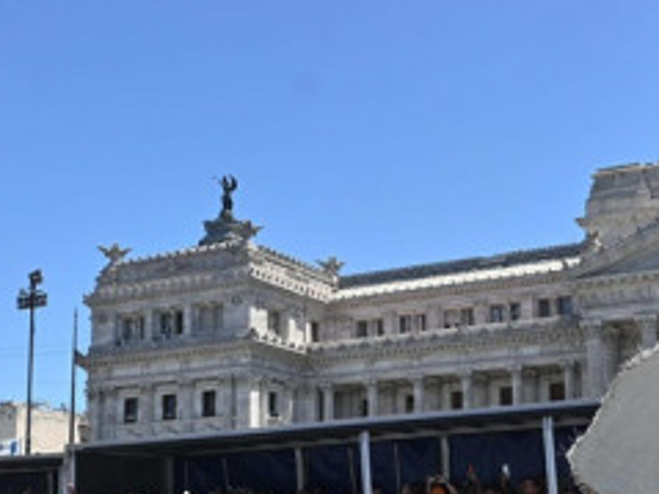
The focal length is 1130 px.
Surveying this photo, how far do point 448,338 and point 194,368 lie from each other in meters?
13.5

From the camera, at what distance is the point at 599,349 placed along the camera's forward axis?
5021cm

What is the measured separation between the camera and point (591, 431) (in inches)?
233

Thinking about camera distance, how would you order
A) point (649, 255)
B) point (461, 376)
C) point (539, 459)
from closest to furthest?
point (539, 459)
point (649, 255)
point (461, 376)

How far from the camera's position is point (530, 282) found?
200 ft

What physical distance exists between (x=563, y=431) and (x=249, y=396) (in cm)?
4144

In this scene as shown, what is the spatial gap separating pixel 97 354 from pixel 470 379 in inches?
822

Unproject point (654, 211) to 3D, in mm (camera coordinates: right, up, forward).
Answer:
(15427, 1659, 53720)

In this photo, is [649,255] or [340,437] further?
[649,255]

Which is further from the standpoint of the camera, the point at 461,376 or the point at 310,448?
the point at 461,376

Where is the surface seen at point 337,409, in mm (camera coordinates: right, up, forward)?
(473, -9246, 63715)

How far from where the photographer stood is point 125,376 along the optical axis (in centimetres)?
6246

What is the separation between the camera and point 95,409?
63.4 meters

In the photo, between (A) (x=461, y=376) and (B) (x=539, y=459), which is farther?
(A) (x=461, y=376)

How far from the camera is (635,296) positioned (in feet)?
162

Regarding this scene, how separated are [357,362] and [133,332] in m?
12.8

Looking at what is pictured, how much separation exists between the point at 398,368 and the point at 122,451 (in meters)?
40.7

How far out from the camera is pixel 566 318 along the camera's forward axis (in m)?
55.4

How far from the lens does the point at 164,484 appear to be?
2188 centimetres

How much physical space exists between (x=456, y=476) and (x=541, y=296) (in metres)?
42.7

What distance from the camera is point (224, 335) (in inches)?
2339

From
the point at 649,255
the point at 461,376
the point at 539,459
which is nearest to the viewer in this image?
the point at 539,459

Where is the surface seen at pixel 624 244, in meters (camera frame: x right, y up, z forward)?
(12.96, 0.09, 49.69)
